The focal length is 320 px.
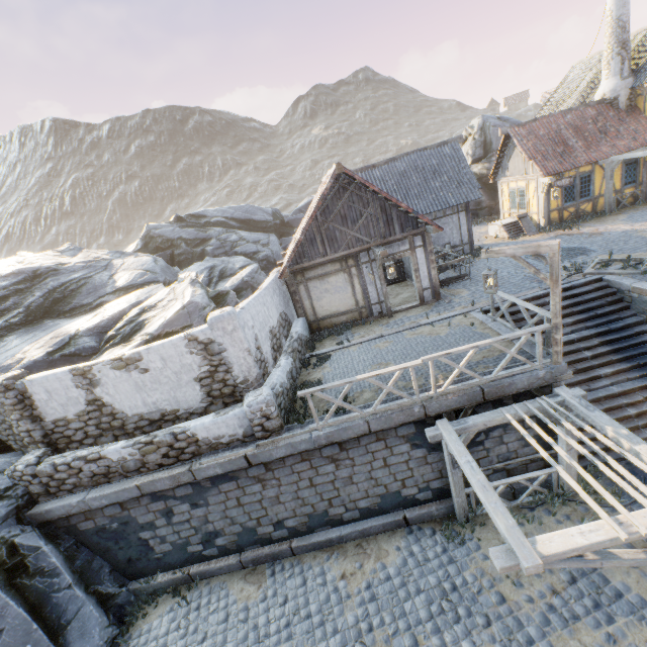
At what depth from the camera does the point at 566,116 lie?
18000 mm

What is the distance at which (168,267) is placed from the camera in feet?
74.3

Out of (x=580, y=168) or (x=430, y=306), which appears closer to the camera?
(x=430, y=306)

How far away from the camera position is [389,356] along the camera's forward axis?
34.2 ft

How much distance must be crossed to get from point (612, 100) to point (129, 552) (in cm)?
2948

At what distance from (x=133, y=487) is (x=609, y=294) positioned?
1563 cm

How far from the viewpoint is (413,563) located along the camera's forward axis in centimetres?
775

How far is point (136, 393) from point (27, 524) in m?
4.09

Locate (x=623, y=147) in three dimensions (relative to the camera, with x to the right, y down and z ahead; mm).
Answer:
(15650, -9211, 16891)

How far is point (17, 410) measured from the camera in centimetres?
852

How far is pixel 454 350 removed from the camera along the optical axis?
294 inches

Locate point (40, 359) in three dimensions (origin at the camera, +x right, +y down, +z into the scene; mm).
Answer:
(-10522, 1336, 12047)

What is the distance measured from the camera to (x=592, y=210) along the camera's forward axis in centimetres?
1809

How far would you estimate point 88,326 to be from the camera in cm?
1415

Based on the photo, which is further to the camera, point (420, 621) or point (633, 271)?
point (633, 271)

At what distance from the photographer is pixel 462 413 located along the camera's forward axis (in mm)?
8102

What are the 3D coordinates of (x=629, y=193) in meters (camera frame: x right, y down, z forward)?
(16.71, -7.10, 17.67)

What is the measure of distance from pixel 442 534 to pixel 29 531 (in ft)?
33.7

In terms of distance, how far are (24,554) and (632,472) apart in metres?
15.1

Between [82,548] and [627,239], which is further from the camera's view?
[627,239]

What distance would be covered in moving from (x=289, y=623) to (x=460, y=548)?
14.2ft

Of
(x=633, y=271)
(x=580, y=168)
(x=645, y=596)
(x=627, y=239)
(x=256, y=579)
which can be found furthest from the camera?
(x=580, y=168)

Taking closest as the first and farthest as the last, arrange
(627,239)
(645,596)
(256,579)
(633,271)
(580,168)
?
1. (645,596)
2. (256,579)
3. (633,271)
4. (627,239)
5. (580,168)
